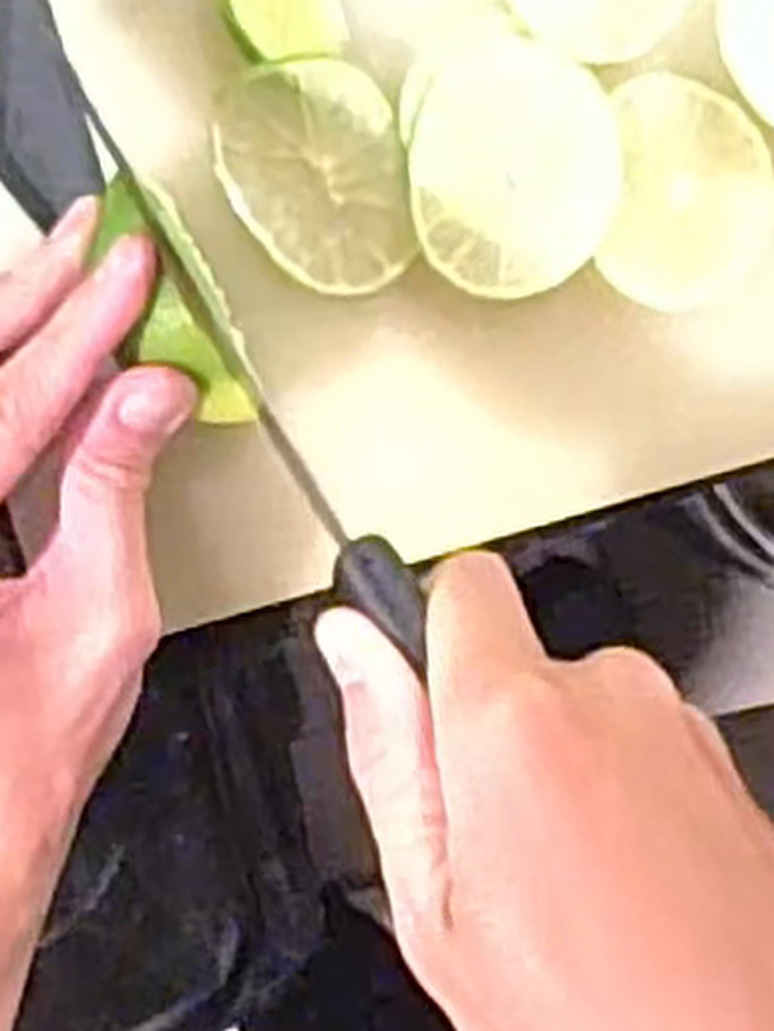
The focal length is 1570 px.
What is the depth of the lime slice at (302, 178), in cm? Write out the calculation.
Edges: (319, 58), (319, 296)
True span: about 5.5 cm
Span in the image = 296 - 58 = 238 px
Depth = focal length * true span / span in the image = 1570 * 5.5 / 238 = 36.3 cm
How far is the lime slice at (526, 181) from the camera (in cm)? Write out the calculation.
Edges: (506, 29), (506, 303)
True span: about 6.3 cm
Span in the image = 303 - 29 = 274 px
Depth = focal length * true span / span in the image = 1570 * 6.3 / 274 = 36.1 cm
